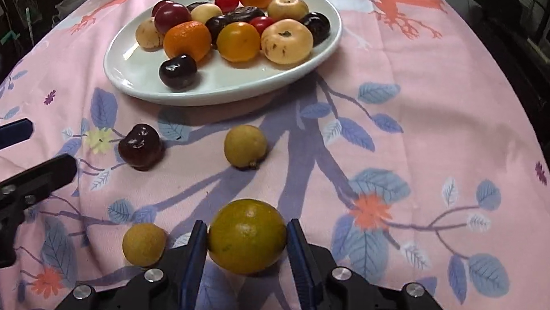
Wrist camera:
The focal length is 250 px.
With the origin at the dark cherry at 141,148 and x increasing to the right in the image, is the yellow fruit at 246,238's x coordinate negative or positive?
positive

With a barrier placed midway between the dark cherry at 141,148 and the yellow fruit at 246,238, which side of it in the image, left or right, would the arm reach to grab the dark cherry at 141,148?
left

